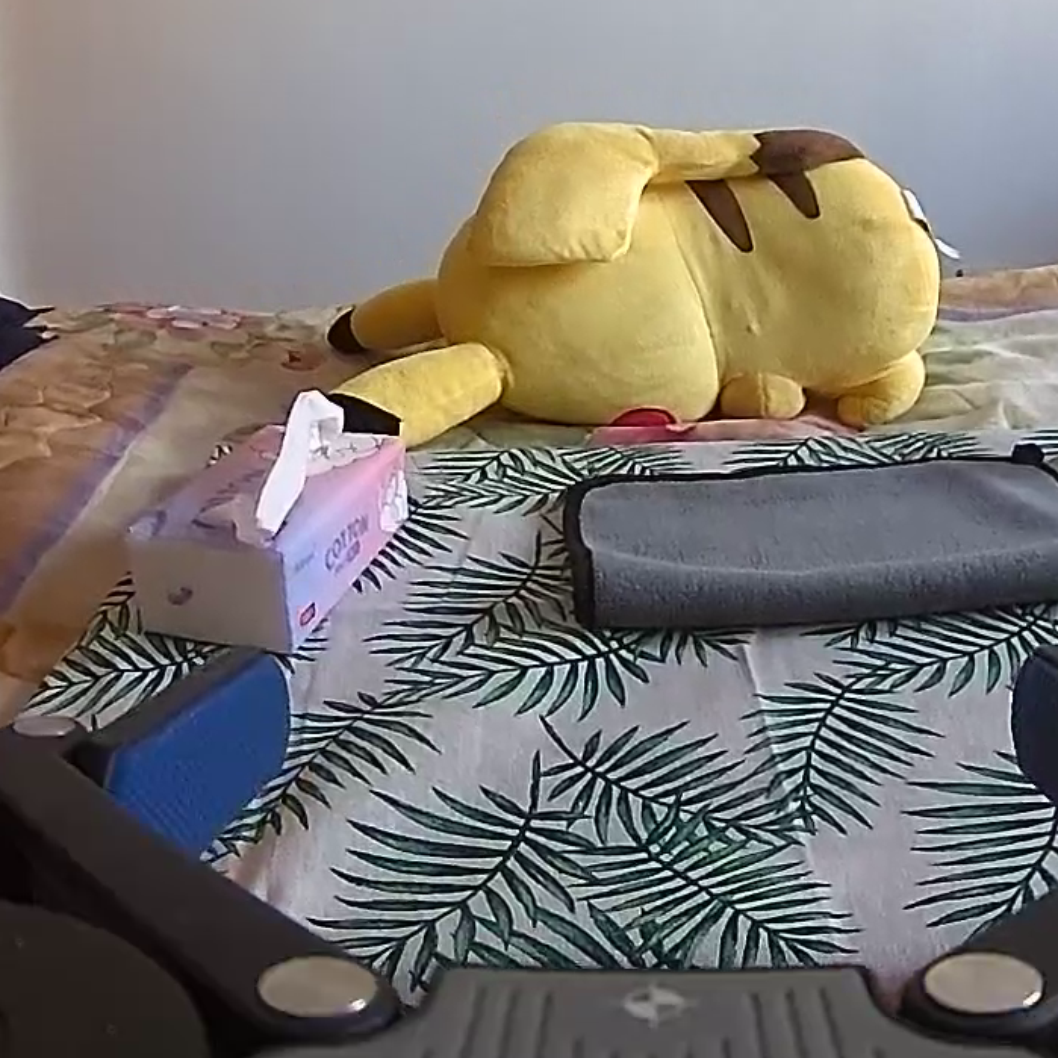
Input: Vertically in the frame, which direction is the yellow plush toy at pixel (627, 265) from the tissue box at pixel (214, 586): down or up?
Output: up
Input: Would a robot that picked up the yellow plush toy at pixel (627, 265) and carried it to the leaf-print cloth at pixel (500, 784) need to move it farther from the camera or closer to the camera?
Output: closer
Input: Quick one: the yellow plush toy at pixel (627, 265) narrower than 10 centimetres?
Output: no
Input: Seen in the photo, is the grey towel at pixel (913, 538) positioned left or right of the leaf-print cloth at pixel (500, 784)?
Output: right
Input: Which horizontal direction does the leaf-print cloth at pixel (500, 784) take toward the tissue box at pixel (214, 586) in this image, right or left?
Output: left
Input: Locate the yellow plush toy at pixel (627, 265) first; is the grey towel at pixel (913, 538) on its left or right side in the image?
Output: right
